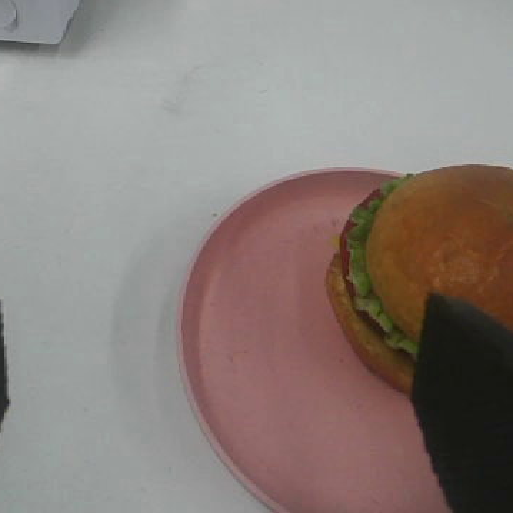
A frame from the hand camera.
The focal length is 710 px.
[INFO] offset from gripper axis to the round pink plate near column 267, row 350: right 3.5 centimeters, down 15.5 centimeters
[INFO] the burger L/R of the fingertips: right
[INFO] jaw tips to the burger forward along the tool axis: 16.6 centimeters
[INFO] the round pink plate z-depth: 37.9 centimeters
